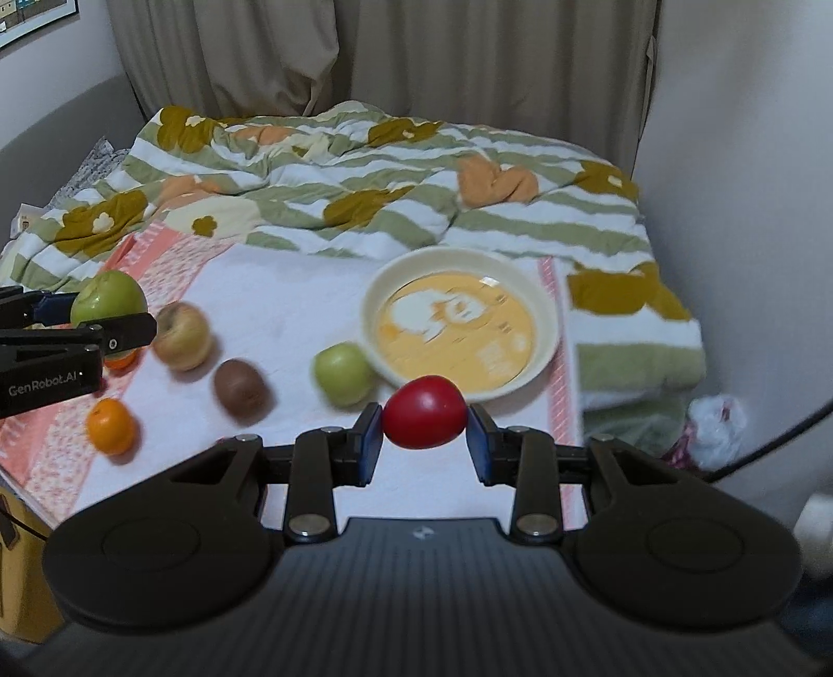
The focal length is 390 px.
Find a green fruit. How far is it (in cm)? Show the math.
Pixel: (342, 372)
Endpoints: (329, 348), (358, 401)
Size in pixels = √((358 − 329)² + (401 − 348)²) = 60 px
Real size ≈ 5.3 cm
Distance = focal length × real size ÷ size in pixels = 390 × 5.3 ÷ 60 = 34.5 cm
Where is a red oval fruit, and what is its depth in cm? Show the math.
Pixel: (426, 412)
Endpoints: (411, 381), (435, 446)
Size in pixels = √((435 − 411)² + (446 − 381)²) = 69 px
Real size ≈ 2.5 cm
Distance = focal length × real size ÷ size in pixels = 390 × 2.5 ÷ 69 = 14.1 cm
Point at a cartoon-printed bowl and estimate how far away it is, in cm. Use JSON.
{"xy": [426, 311], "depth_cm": 41.8}
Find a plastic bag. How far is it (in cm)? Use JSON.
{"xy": [718, 419], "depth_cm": 58.9}
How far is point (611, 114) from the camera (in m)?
1.187
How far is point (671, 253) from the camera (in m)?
0.933
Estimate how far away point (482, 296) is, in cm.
43.3
